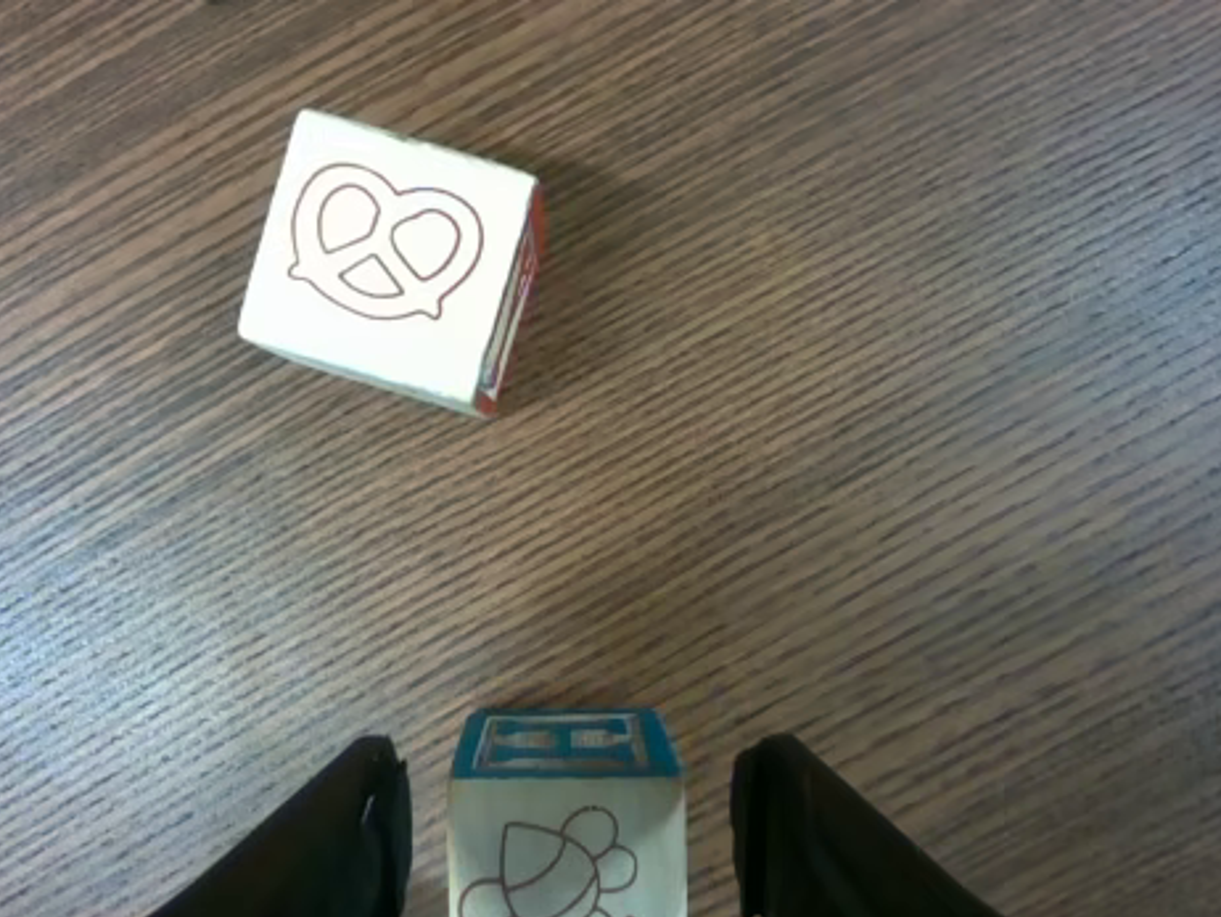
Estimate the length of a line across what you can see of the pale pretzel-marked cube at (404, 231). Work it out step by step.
Real size ≈ 3.0 cm
Edges: (363, 379), (430, 143)
Apparent size = √((430 - 363)² + (379 - 143)²) = 245 px
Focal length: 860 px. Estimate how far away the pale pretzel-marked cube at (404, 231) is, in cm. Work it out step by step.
Depth = focal length · real size / apparent size = 860 · 3.0 / 245 = 10.5 cm
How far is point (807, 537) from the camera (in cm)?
13.7
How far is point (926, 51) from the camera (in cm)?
13.8
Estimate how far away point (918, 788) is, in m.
0.137
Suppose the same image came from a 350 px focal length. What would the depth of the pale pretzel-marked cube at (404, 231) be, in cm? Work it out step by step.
Depth = focal length · real size / apparent size = 350 · 3.0 / 245 = 4.3 cm
